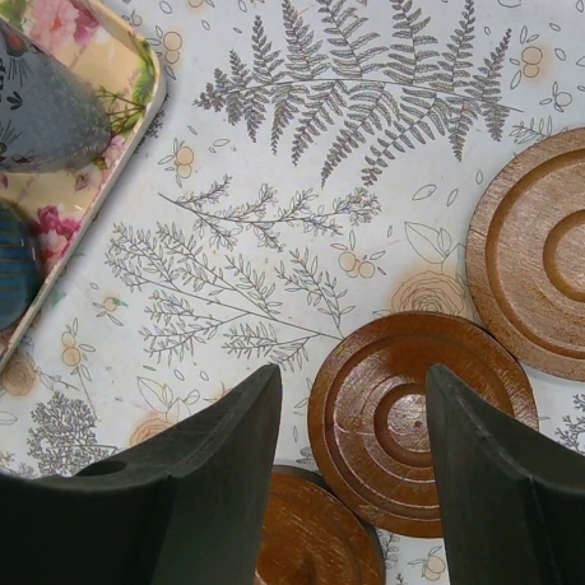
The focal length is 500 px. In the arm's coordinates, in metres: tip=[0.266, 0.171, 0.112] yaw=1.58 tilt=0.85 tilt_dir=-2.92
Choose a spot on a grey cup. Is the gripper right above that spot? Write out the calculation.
Grey cup: at (23, 115)
Spot straight below the gripper: (400, 342)
Error right in the image ~ -0.148 m
Error up in the image ~ 0.097 m
Image right, in the arm's axes = (cos(yaw), sin(yaw)) = (cos(1.58), sin(1.58)) = (-0.009, 1.000)
Image up, in the arm's axes = (-sin(yaw), cos(yaw)) = (-1.000, -0.009)
Move = error right * image right + error up * image up = -0.148 * (-0.009, 1.000) + 0.097 * (-1.000, -0.009) = (-0.096, -0.149) m
Goal = tip + move = (0.266, 0.171) + (-0.096, -0.149) = (0.170, 0.022) m
Distance to move = sqrt((-0.096)**2 + (-0.149)**2) = 0.177 m
Lined up (within 0.02 m)? 0.177 >= 0.02, so no
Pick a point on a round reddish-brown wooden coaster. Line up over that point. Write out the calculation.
Round reddish-brown wooden coaster: at (366, 402)
Spot straight below the gripper: (400, 342)
Error right in the image ~ -0.016 m
Error up in the image ~ -0.030 m
Image right, in the arm's axes = (cos(yaw), sin(yaw)) = (cos(1.58), sin(1.58)) = (-0.009, 1.000)
Image up, in the arm's axes = (-sin(yaw), cos(yaw)) = (-1.000, -0.009)
Move = error right * image right + error up * image up = -0.016 * (-0.009, 1.000) + (-0.030) * (-1.000, -0.009) = (0.030, -0.016) m
Goal = tip + move = (0.266, 0.171) + (0.030, -0.016) = (0.296, 0.155) m
Distance to move = sqrt(0.030**2 + (-0.016)**2) = 0.034 m
Lined up already (within 0.02 m)? 0.034 >= 0.02, so no
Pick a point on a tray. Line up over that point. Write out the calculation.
Tray: at (94, 43)
Spot straight below the gripper: (400, 342)
Error right in the image ~ -0.167 m
Error up in the image ~ 0.157 m
Image right, in the arm's axes = (cos(yaw), sin(yaw)) = (cos(1.58), sin(1.58)) = (-0.009, 1.000)
Image up, in the arm's axes = (-sin(yaw), cos(yaw)) = (-1.000, -0.009)
Move = error right * image right + error up * image up = -0.167 * (-0.009, 1.000) + 0.157 * (-1.000, -0.009) = (-0.155, -0.168) m
Goal = tip + move = (0.266, 0.171) + (-0.155, -0.168) = (0.111, 0.003) m
Distance to move = sqrt((-0.155)**2 + (-0.168)**2) = 0.229 m
Lined up already (within 0.02 m)? 0.229 >= 0.02, so no
